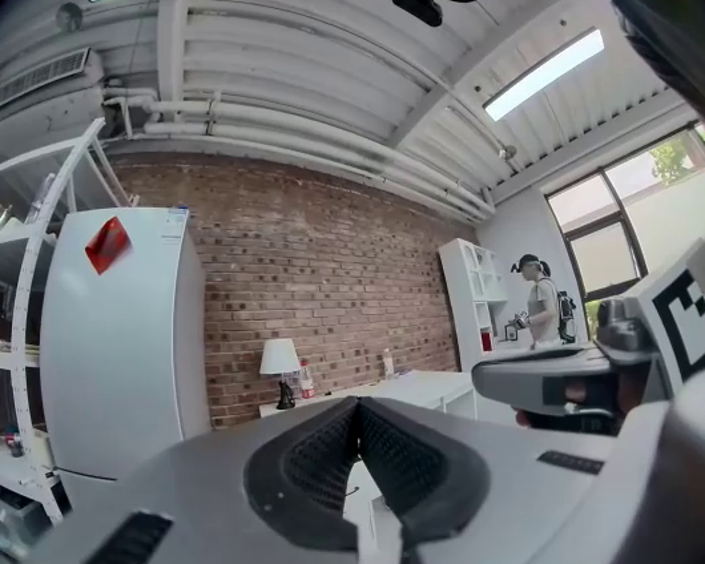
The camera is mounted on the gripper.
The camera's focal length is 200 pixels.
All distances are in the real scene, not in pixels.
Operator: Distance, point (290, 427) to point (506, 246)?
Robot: about 3.30 m
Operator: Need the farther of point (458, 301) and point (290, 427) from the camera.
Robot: point (458, 301)
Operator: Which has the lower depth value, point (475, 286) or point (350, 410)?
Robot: point (350, 410)
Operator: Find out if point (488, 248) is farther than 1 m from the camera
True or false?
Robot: true
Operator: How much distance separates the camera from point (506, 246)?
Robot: about 2.46 m
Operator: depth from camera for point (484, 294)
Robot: about 1.84 m
